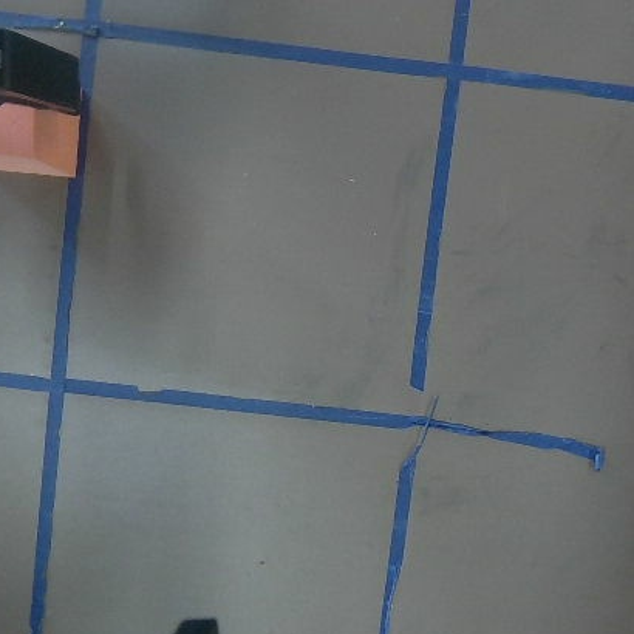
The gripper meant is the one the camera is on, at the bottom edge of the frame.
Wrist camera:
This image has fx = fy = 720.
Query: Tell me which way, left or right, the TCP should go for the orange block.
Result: Left.
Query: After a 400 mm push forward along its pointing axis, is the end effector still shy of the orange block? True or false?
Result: False.
